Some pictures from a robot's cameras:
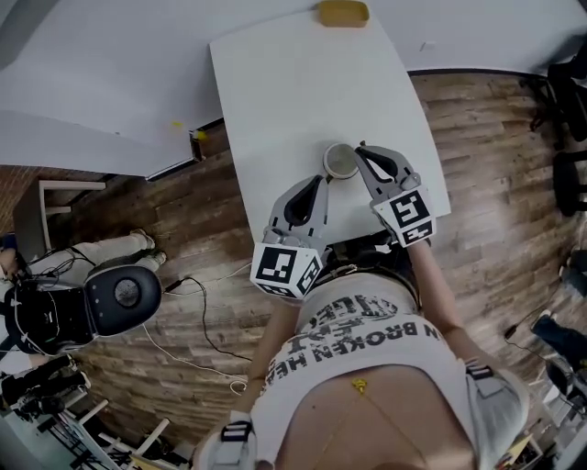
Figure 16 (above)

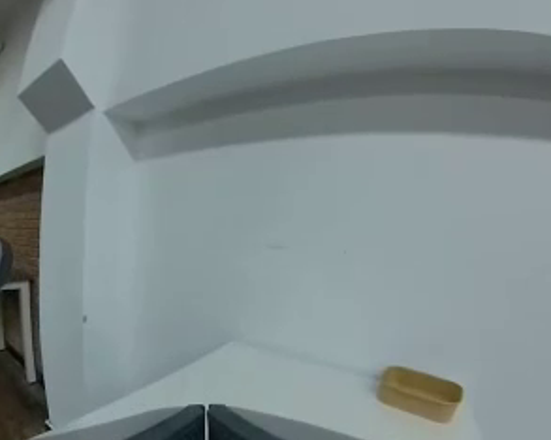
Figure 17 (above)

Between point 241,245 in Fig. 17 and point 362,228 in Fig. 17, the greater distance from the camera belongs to point 241,245 in Fig. 17.
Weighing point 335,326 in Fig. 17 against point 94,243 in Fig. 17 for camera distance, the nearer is point 335,326 in Fig. 17.
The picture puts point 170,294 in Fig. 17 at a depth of 36.6 inches.
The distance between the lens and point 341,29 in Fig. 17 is 24.4 inches.
